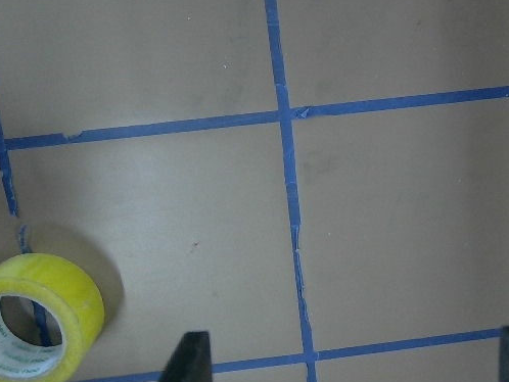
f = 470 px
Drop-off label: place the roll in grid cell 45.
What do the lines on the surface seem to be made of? They seem to be made of thin strips of tape.
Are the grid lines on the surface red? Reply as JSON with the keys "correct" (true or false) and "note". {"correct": false, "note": "The grid lines are blue, not red."}
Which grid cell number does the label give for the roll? Grid cell 45
Identify whether the roll at 40,325 is left or right of the gripper in the image. Left.
How far ahead of the fingertips is the roll at 40,325, measured along the gripper's pointing direction? No need to be exact. ~0.27 metres.
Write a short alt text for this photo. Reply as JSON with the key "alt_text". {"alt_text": "A grey surface marked with a grid of lines, with a ring-shaped roll at the left edge."}
